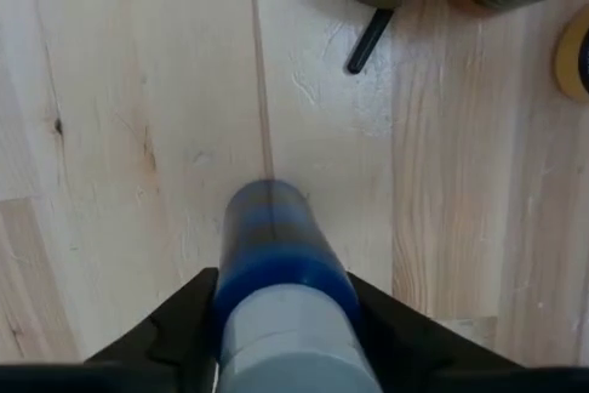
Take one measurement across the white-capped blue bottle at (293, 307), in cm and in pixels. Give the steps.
Real span ≈ 2.9 cm
Endpoints: (212, 309), (359, 307)
Span in pixels = sqrt((359 - 212)^2 + (309 - 307)^2) = 147 px
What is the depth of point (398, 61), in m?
0.134
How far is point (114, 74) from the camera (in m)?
0.138
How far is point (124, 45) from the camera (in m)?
0.135
